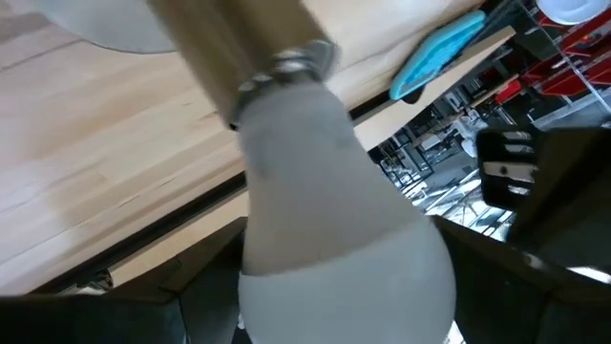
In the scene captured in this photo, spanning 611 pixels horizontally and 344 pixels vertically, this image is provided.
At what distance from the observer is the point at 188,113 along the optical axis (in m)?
0.233

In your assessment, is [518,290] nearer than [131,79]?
Yes

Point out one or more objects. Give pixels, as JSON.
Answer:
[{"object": "frosted glass", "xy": [328, 229]}]

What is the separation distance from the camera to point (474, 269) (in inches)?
3.07

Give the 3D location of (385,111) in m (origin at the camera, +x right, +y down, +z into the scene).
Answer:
(0.175, -0.144, 0.711)

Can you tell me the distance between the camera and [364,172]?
8.0 centimetres

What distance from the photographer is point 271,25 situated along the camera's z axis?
3.03 inches

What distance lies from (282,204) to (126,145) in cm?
19.3

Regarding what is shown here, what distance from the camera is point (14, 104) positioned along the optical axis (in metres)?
0.139

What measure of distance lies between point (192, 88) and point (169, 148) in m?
0.077

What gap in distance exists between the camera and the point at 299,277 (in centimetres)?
6.9

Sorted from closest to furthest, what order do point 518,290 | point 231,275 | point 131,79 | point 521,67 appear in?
point 518,290, point 231,275, point 131,79, point 521,67

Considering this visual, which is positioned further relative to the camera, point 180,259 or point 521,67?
point 521,67

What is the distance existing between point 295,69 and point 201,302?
0.201 feet

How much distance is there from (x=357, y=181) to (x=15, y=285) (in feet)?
1.396

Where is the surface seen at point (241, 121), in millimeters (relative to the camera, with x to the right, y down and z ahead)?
(-19, -14, 85)

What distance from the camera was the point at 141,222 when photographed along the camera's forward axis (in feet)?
1.296

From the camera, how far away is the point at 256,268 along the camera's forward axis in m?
0.076
